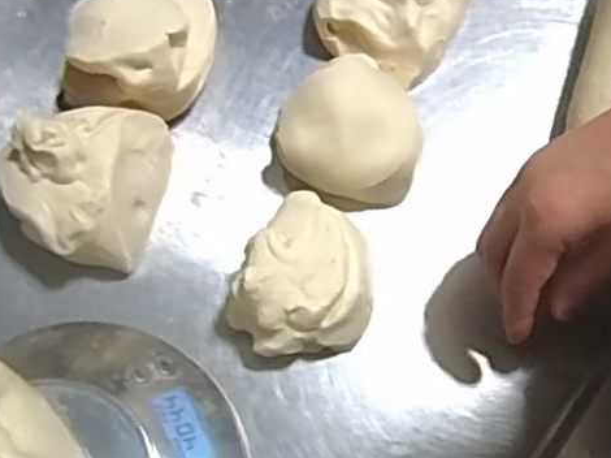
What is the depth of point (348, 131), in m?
0.489
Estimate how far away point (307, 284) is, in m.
0.443
